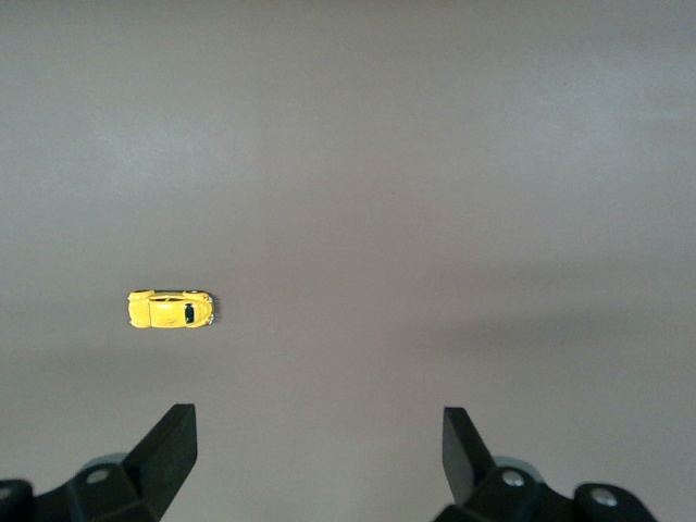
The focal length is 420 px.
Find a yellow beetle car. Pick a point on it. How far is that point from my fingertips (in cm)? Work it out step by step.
Where the fingertips would meet: at (323, 415), depth ≈ 16.4 cm
Yellow beetle car: at (153, 309), depth ≈ 51.2 cm
Ahead = object depth - fingertip depth = 51.2 - 16.4 = 34.8 cm
Right of the fingertips ≈ -23.0 cm
Down from the fingertips ≈ -0.3 cm
Distance = sqrt(ahead^2 + right^2 + down^2) = sqrt(34.8^2 + (-23.0)^2 + (-0.3)^2) = 41.7 cm
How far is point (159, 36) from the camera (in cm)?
49.7
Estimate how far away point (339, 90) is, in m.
0.507
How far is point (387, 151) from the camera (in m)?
0.518
